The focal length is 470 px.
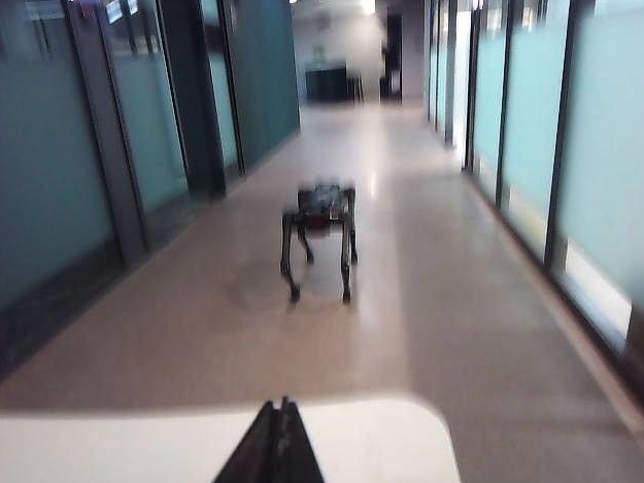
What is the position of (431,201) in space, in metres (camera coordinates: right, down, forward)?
(0.712, -0.262, 3.044)

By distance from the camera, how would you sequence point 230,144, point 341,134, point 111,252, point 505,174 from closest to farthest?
point 111,252
point 505,174
point 230,144
point 341,134

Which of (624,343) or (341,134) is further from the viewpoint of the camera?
(341,134)

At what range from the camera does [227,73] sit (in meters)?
3.468

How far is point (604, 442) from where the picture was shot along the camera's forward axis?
1197 mm

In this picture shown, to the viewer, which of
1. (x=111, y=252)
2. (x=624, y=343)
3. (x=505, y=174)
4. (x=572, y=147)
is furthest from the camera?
(x=505, y=174)

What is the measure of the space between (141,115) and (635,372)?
2.365 metres

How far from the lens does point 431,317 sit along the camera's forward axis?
5.919ft

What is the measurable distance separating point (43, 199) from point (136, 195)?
56.9cm

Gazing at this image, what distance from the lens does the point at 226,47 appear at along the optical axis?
3435 millimetres

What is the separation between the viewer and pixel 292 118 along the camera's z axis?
4.939 meters

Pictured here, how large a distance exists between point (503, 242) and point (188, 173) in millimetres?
1879

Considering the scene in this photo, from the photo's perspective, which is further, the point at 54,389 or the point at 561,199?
the point at 561,199

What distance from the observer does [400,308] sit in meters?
1.885

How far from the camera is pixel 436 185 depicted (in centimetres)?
333.4

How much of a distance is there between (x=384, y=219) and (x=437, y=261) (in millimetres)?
632

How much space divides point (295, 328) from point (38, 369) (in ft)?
2.970

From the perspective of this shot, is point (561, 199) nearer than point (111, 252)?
Yes

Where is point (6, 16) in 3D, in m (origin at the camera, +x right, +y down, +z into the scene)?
(-1.104, -0.787, 1.640)

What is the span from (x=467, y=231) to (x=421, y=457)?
2.309 metres

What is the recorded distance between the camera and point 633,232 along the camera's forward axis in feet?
4.392

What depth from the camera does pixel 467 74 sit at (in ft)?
10.830

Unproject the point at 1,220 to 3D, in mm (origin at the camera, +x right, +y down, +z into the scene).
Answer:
(-1096, -71, 1619)
